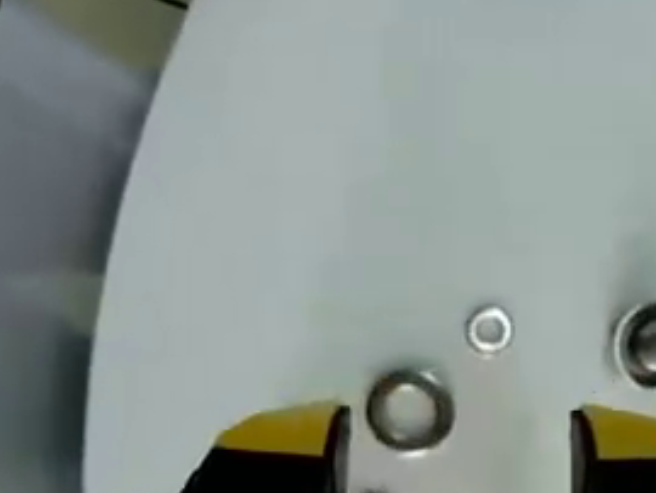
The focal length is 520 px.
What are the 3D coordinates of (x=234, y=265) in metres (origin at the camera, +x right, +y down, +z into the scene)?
(-0.043, 0.009, 0.232)

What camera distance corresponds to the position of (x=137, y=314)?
239 mm

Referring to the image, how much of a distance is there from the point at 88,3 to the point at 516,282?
5.118ft

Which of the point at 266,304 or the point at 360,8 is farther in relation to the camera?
the point at 360,8

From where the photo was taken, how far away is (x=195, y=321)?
231mm

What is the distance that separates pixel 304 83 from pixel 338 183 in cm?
5.6

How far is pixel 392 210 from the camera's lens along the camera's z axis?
22.0cm

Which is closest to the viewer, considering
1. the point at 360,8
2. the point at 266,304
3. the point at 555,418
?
the point at 555,418

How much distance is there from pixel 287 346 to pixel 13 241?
0.167m

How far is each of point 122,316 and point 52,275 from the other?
0.192 feet

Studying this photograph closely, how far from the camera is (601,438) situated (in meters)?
0.081

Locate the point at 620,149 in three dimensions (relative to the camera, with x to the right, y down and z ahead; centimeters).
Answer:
(12.9, -4.2, 20.0)

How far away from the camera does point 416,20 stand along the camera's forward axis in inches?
9.38

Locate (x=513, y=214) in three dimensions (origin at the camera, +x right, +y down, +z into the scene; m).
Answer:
(0.078, -0.013, 0.207)

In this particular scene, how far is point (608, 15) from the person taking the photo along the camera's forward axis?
0.704ft

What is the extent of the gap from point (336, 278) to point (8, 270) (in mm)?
187

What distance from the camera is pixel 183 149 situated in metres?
0.253

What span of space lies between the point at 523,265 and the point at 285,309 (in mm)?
102

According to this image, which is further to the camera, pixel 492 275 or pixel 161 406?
pixel 161 406

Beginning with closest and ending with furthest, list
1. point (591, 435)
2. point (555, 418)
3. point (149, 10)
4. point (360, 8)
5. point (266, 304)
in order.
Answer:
point (591, 435), point (555, 418), point (266, 304), point (360, 8), point (149, 10)

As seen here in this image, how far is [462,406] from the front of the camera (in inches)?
7.69

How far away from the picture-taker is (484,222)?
209mm
